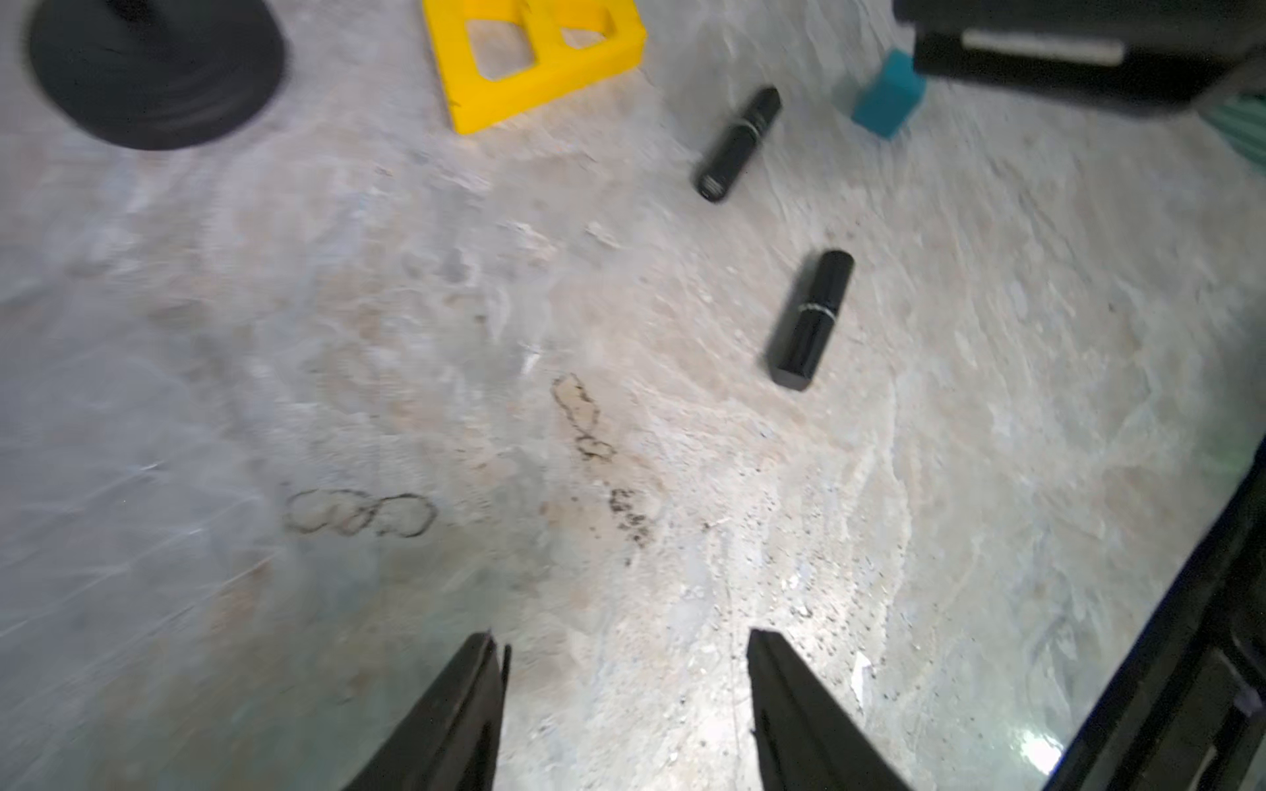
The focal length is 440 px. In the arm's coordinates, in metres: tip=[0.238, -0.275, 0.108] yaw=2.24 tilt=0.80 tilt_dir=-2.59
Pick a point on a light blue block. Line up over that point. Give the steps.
Light blue block: pixel (890, 100)
Spot straight below the gripper: (597, 608)
Gap right in the picture: about 0.179 m
Gap up in the picture: about 0.274 m
Picture right, in the arm's axes = (cos(yaw), sin(yaw)) = (cos(2.24), sin(2.24)) = (-0.620, 0.784)
Picture up, in the arm's axes = (-sin(yaw), cos(yaw)) = (-0.784, -0.620)
Move = gap right * picture right + gap up * picture up = 0.179 * (-0.620, 0.784) + 0.274 * (-0.784, -0.620) = (-0.326, -0.030) m
Goal = tip + move = (0.238, -0.275) + (-0.326, -0.030) = (-0.088, -0.305) m
Length of the move = sqrt((-0.326)^2 + (-0.030)^2) = 0.327 m
Lined up before the move (within 0.02 m)? 0.327 >= 0.02, so no
